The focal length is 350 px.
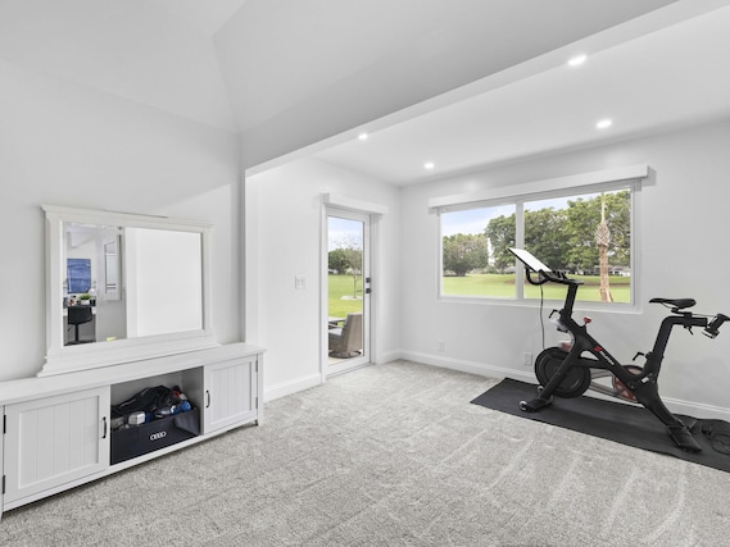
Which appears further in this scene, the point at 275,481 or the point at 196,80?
the point at 196,80

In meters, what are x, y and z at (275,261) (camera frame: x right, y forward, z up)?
(-0.86, 3.45, 0.11)

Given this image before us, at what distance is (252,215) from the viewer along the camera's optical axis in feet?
10.4

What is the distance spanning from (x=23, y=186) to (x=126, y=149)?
2.02 ft

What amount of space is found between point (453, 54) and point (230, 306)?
2.53 meters

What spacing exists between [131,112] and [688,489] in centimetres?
423

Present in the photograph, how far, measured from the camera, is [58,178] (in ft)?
7.51

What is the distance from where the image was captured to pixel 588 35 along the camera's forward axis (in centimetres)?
125

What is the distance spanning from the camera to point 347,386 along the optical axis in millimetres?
3753

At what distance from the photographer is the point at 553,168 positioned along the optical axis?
140 inches

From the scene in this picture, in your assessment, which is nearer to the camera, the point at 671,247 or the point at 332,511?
the point at 332,511

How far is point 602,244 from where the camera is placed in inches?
131

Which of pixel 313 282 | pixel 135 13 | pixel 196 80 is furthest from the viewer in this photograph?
pixel 313 282

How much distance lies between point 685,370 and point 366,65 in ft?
11.4

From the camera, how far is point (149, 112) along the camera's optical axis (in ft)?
8.63

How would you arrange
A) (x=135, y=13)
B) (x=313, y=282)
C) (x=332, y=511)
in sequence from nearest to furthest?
1. (x=332, y=511)
2. (x=135, y=13)
3. (x=313, y=282)

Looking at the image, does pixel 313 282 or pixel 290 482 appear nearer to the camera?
pixel 290 482

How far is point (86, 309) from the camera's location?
2376 mm

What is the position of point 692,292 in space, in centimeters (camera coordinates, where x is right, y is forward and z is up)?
(275, 283, -16)

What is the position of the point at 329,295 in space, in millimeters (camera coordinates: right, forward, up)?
(-408, 4122, -255)

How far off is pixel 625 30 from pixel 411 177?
3261 mm

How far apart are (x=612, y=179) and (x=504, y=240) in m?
1.21

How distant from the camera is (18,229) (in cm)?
216
